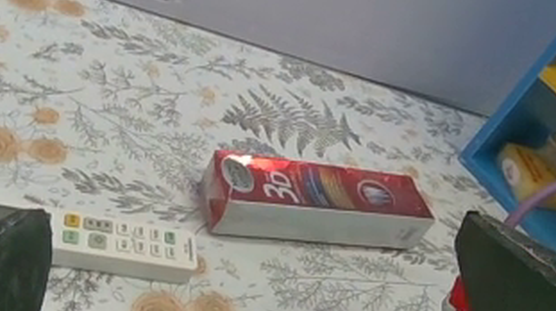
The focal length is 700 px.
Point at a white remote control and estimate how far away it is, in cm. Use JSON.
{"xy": [90, 242], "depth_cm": 46.8}
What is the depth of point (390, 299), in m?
0.575
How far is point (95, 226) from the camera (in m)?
0.480
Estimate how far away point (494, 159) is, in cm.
77.5
